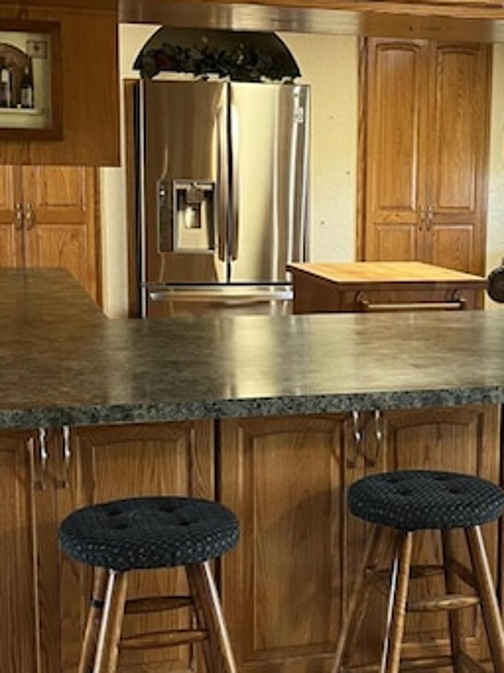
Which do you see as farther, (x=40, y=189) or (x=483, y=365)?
(x=40, y=189)

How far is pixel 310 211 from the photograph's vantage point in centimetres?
675

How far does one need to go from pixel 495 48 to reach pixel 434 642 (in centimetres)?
464

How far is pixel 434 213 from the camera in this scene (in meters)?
7.03

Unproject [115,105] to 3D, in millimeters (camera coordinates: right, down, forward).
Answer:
(-343, -590, 3201)

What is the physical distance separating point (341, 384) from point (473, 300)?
271 centimetres

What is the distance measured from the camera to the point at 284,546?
2984 mm

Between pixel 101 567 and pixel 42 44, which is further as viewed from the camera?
pixel 42 44

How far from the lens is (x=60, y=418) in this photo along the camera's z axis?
2.54 metres

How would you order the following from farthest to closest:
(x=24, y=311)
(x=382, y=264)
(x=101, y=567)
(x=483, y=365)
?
1. (x=382, y=264)
2. (x=24, y=311)
3. (x=483, y=365)
4. (x=101, y=567)

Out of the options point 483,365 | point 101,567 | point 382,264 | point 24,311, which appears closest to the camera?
point 101,567

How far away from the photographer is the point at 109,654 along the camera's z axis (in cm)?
243

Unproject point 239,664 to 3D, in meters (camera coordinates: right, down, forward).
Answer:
(-0.03, 0.80, 2.99)

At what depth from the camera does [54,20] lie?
317 centimetres

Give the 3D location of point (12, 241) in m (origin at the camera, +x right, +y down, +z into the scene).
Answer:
(-1.23, -0.49, 6.55)

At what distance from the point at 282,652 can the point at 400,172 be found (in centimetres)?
436

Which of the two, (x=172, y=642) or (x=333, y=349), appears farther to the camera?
(x=333, y=349)

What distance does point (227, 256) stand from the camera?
650 centimetres

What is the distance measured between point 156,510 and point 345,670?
2.29ft

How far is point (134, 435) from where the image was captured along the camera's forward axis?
2.85m

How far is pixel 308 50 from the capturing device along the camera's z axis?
6.75 m

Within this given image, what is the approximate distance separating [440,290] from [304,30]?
6.76ft

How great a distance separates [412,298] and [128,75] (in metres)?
2.06
